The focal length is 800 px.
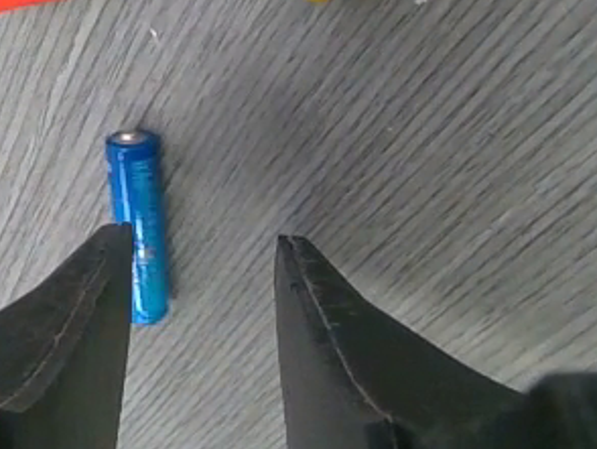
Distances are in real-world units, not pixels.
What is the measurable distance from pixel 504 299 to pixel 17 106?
11.1 centimetres

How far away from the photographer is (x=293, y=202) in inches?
5.97

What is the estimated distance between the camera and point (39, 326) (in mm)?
96

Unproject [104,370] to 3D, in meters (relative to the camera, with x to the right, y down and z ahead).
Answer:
(-0.028, 0.021, 0.116)

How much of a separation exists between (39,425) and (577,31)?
0.090 metres

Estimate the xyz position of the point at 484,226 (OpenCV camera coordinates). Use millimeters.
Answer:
(31, 0, 136)

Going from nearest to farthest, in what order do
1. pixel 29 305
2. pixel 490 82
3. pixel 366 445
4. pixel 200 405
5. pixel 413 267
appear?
1. pixel 366 445
2. pixel 29 305
3. pixel 490 82
4. pixel 413 267
5. pixel 200 405

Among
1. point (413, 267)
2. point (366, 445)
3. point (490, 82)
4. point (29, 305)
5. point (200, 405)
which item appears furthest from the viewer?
point (200, 405)

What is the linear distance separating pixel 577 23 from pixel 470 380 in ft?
0.191

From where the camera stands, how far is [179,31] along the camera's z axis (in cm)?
14.6

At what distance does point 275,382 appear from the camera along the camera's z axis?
17.5 cm

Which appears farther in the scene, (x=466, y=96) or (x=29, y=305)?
(x=466, y=96)

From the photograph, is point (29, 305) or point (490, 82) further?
point (490, 82)

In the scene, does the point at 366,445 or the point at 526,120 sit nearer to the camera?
the point at 366,445

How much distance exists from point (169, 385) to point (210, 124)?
71 mm

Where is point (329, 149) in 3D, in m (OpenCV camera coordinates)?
(0.005, -0.014, 0.143)

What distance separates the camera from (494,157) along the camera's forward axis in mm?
130

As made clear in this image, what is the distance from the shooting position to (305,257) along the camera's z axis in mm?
131

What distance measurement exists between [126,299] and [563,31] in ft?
0.272

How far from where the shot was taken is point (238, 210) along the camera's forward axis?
15.8 centimetres

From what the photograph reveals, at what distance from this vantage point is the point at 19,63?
168mm

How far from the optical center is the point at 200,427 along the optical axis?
0.634ft
